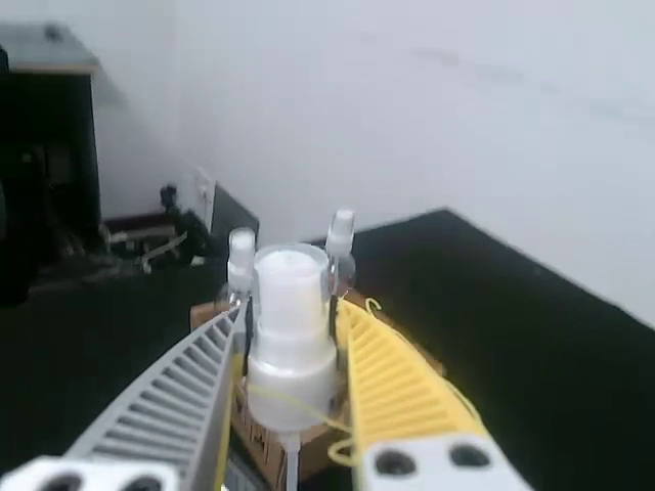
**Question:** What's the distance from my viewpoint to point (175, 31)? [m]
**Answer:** About 1.400 m

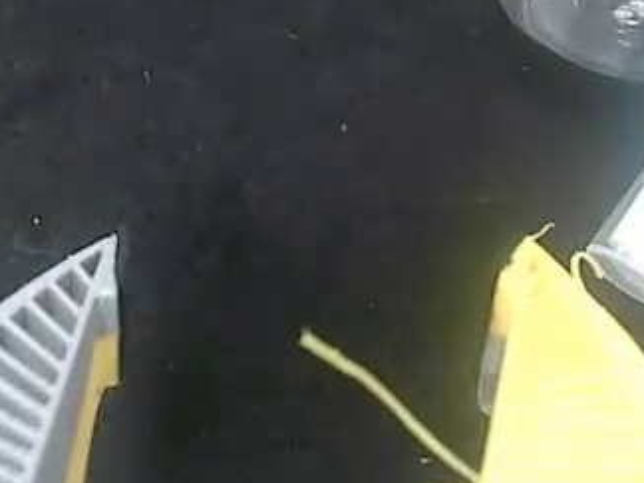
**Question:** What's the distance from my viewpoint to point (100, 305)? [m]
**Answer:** About 0.117 m

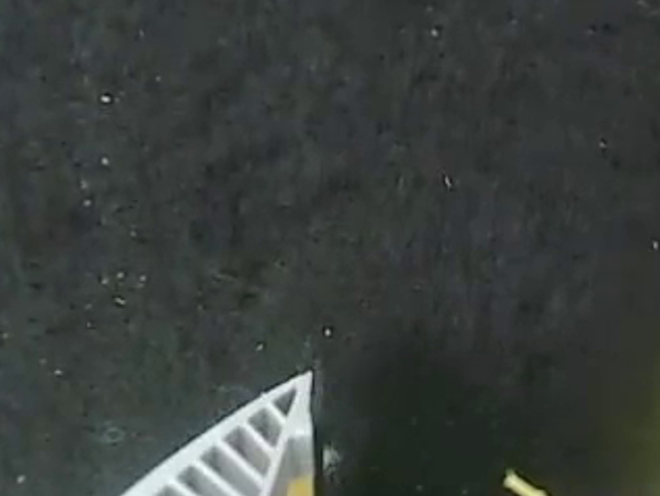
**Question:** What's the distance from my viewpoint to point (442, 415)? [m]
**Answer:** About 0.143 m

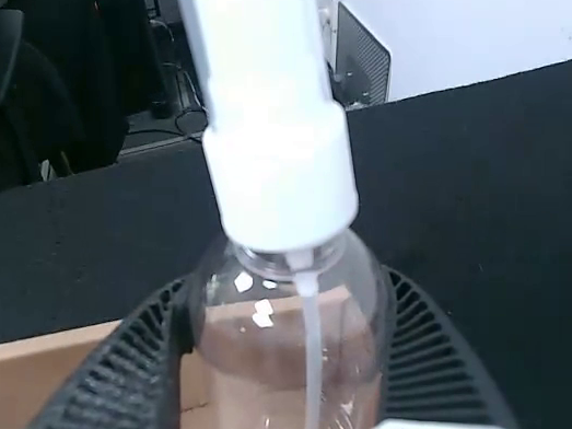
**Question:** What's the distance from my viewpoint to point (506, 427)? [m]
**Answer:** About 0.084 m

